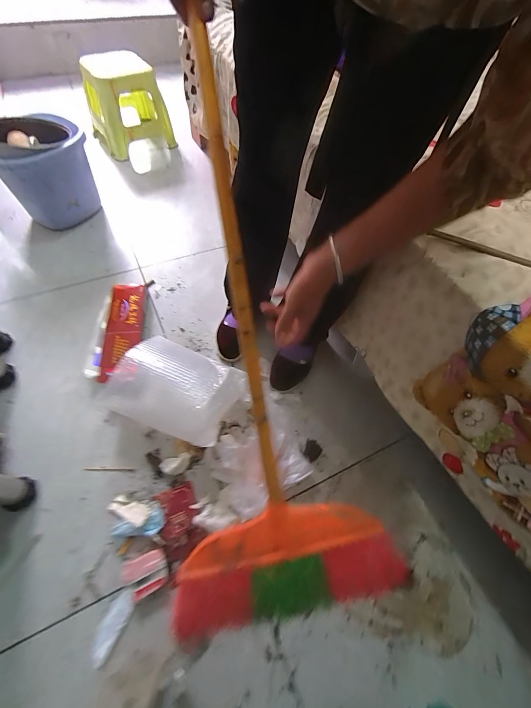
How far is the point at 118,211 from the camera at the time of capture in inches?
60.35

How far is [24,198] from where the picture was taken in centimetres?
86.4

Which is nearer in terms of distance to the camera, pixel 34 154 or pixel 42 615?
pixel 42 615

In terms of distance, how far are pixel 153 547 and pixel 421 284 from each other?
0.693m

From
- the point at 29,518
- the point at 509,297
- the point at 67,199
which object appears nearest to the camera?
the point at 509,297

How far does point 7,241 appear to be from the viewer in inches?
38.44

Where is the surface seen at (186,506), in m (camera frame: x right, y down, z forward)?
(-0.165, 0.317, 0.624)

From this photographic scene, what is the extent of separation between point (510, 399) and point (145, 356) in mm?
693

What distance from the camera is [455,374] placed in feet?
1.665

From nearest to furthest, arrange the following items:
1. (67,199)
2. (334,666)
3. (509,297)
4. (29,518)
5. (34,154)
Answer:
(509,297) → (334,666) → (29,518) → (34,154) → (67,199)

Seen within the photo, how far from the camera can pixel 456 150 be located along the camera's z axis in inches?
11.54

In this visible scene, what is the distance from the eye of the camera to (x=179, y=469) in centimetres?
65.3

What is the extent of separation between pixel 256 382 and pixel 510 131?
1.110 ft

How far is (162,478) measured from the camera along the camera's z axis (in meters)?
0.663

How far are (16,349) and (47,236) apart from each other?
432 millimetres

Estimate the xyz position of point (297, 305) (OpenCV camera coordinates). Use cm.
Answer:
(4.5, -6.9, 42.5)

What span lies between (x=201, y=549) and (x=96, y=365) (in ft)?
1.674

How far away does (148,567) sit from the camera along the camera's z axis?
0.556 metres

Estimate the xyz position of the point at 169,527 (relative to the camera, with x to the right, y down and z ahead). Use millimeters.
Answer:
(-191, 346, 602)

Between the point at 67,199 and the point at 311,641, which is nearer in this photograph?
the point at 311,641

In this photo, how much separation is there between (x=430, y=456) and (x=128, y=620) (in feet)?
2.293

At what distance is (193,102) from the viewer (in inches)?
39.65
